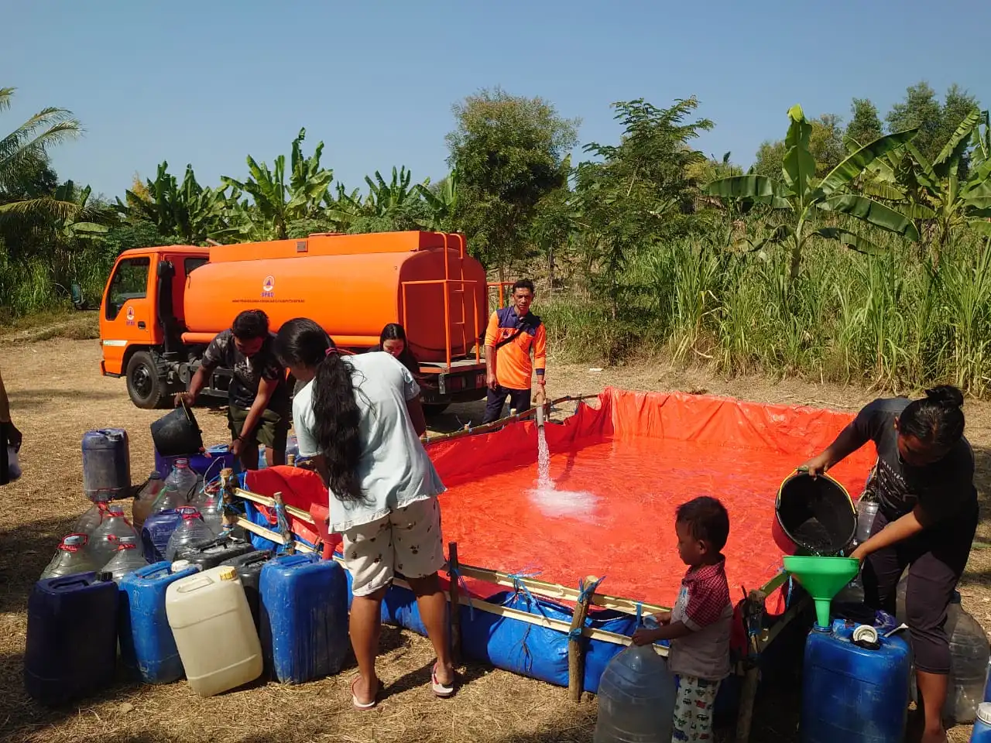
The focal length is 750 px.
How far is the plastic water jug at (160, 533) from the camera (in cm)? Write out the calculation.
Endpoints: (172, 509), (149, 563)
Physical size ≈ 35.7 cm
Apparent size = √((172 - 149)² + (563 - 509)²) = 59 px
Depth = focal length × physical size / apparent size = 750 × 35.7 / 59 = 453.8 cm
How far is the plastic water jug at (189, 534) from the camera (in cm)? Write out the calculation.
Endpoints: (164, 558), (212, 530)
Physical size ≈ 32.5 cm
Apparent size = √((212 - 164)² + (558 - 530)²) = 56 px
Depth = focal length × physical size / apparent size = 750 × 32.5 / 56 = 435.3 cm
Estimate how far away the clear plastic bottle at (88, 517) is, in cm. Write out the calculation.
Endpoints: (104, 502), (79, 533)
Physical size ≈ 25.4 cm
Apparent size = √((104 - 79)² + (533 - 502)²) = 40 px
Depth = focal length × physical size / apparent size = 750 × 25.4 / 40 = 476.2 cm
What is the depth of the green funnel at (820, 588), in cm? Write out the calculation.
Endpoints: (783, 566), (859, 566)
Physical size ≈ 29.7 cm
Apparent size = 859 - 783 = 76 px
Depth = focal length × physical size / apparent size = 750 × 29.7 / 76 = 293.1 cm
